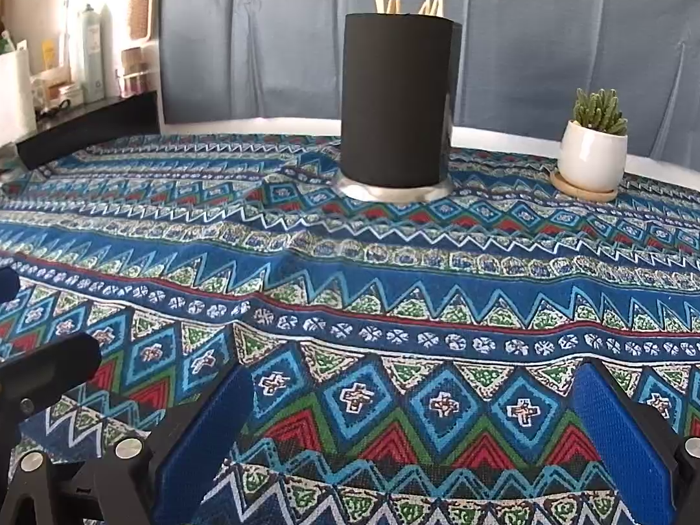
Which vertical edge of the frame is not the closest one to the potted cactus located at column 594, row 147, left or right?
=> left
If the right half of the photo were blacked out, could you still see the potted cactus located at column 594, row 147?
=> no
